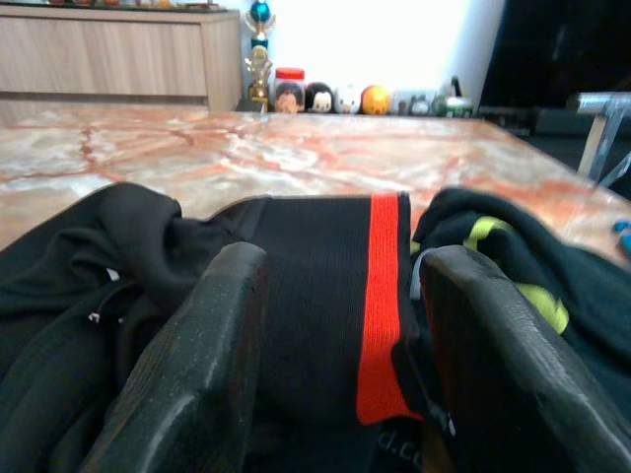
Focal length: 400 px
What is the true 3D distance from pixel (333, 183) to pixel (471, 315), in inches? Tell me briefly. I get 16.4 in.
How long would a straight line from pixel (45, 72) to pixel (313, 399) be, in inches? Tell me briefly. Close to 40.5 in.
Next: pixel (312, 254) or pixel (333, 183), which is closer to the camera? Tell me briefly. That's pixel (312, 254).
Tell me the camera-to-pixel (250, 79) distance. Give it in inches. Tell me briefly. Its depth is about 53.0 in.
